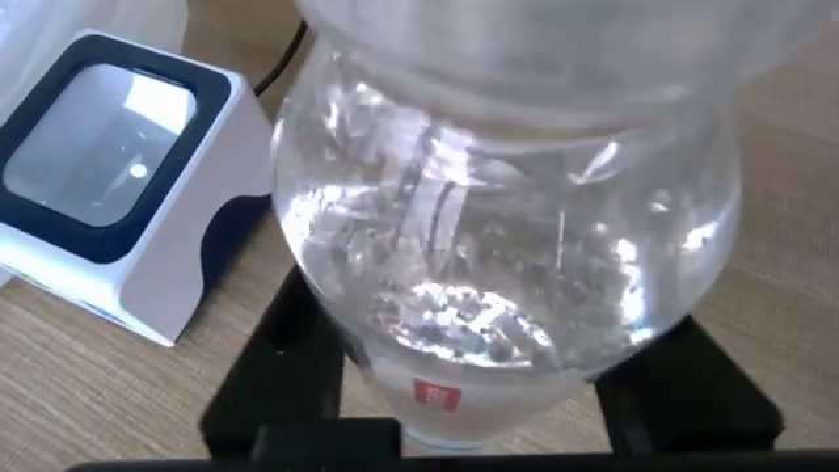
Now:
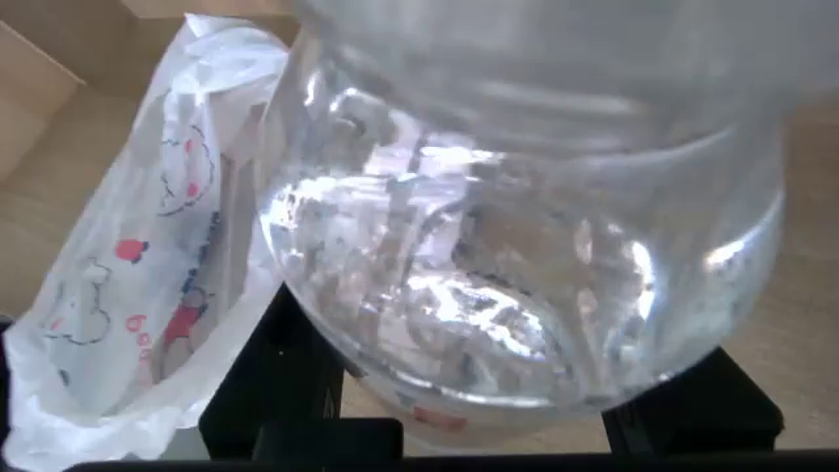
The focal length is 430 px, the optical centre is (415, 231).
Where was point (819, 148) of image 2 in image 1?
[799, 143]
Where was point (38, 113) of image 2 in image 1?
out of view
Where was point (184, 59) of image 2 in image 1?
out of view
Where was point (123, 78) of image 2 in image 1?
out of view
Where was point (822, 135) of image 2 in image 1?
[803, 129]
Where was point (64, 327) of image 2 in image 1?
out of view
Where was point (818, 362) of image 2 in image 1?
[783, 404]
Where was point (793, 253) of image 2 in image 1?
[763, 259]
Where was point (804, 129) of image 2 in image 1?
[784, 118]
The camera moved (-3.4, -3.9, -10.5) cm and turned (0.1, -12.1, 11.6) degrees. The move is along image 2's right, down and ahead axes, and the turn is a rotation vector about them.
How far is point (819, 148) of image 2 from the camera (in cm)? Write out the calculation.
Match in image 1: (799, 143)
Lens distortion: small
Corrected for the turn = (799, 143) rotated by (-0.1, 12.1, -11.6) degrees = (967, 16)
Disparity in x = 967 - 819 = 148 px
Pixels from centre = 967 - 415 = 552 px
Depth = (focal length * move right - pixels from centre * move ahead) / disparity = (430 * (-3.4) - 552 * (-10.5)) / 148 = (-1462 - (-5796)) / 148 = 4334 / 148 = 29.3 cm
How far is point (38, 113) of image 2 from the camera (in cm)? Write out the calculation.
Match in image 1: out of view, so can't triangulate
Depth ~ 63.0 cm
